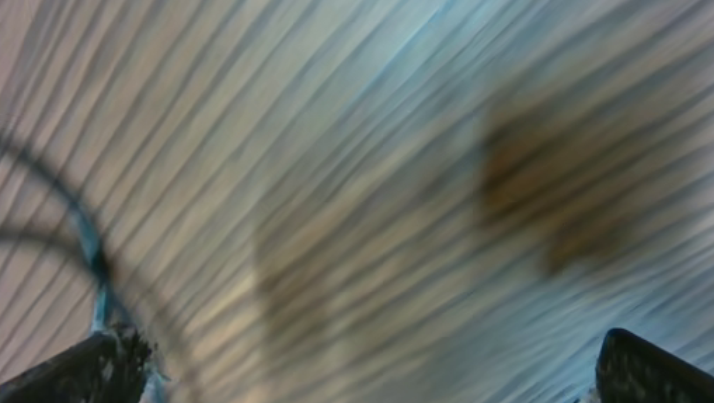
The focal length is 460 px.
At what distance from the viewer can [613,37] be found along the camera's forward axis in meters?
0.103

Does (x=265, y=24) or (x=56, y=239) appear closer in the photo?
(x=265, y=24)

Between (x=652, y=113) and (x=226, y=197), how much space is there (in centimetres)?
12.0

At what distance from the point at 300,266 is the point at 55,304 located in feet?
0.343

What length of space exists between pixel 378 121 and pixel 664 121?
7.1cm

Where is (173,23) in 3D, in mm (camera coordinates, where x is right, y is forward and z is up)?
(-55, 137, 54)

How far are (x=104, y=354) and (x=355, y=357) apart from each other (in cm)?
7.9

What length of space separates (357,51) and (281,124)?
3.1 cm

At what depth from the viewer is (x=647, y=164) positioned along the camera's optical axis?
10.7 cm

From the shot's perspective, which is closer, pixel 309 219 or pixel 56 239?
pixel 309 219

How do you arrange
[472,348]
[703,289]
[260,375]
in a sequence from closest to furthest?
1. [703,289]
2. [472,348]
3. [260,375]

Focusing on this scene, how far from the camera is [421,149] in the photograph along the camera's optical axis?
12.3cm

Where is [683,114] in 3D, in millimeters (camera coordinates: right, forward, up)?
(77, 102, 21)

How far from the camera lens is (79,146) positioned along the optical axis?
158 millimetres

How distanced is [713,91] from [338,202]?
0.098 m

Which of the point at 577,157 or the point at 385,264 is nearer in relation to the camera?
the point at 577,157

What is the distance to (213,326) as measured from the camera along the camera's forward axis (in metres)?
0.158

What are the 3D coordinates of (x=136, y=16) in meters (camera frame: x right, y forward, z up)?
(-0.068, 0.140, 0.057)

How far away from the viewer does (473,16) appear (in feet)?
0.365

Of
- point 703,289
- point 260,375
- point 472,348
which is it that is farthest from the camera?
point 260,375

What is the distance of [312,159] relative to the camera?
133 millimetres

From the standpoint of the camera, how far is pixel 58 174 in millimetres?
163

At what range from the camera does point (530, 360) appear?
127 millimetres
